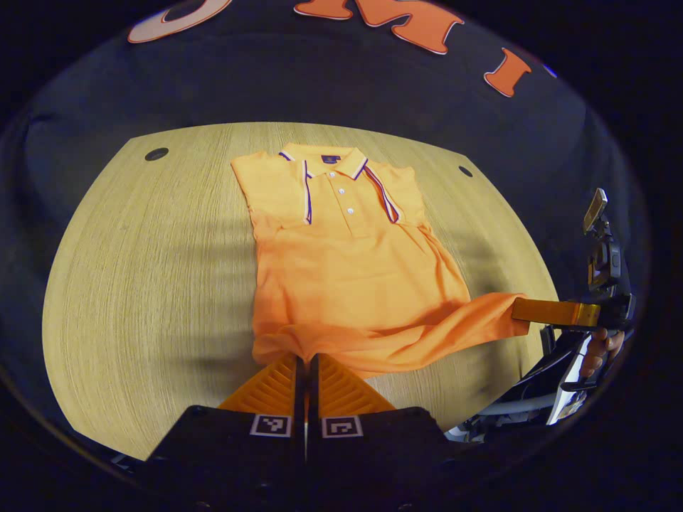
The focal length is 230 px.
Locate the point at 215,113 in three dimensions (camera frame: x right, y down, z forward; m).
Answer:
(-0.266, -0.376, 0.362)

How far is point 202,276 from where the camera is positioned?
22.3 centimetres

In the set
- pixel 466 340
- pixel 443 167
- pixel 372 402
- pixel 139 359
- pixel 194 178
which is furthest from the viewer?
pixel 443 167

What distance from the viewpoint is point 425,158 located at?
1.803 ft

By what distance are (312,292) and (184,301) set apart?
0.146 meters

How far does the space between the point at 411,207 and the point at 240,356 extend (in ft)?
1.213

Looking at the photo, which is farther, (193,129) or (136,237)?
(193,129)

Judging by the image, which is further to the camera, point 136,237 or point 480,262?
point 480,262

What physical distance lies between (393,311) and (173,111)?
0.635 meters

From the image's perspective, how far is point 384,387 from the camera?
21.3 cm

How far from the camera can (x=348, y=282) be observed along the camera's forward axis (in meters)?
0.273

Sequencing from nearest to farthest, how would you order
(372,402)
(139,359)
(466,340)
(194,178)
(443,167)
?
1. (372,402)
2. (139,359)
3. (466,340)
4. (194,178)
5. (443,167)

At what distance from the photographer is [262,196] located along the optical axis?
31.4 cm

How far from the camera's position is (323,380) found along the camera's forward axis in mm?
109

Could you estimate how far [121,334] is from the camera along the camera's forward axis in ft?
0.483

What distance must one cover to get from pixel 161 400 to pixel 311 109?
62.4 centimetres

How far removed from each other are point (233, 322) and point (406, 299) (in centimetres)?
20.9

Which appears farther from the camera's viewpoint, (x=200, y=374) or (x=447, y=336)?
(x=447, y=336)

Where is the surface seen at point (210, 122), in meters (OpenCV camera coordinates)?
(-0.294, -0.372, 0.390)

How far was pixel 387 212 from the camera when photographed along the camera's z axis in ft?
1.183

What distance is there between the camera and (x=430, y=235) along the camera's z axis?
354 mm

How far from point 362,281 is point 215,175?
1.018ft

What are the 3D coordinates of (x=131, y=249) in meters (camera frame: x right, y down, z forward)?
(-0.279, -0.013, 0.208)
